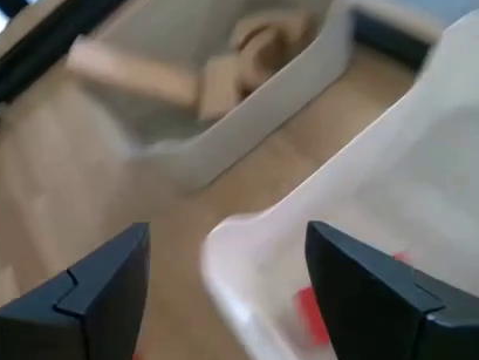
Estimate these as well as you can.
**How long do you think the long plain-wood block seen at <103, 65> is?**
11.1 cm.

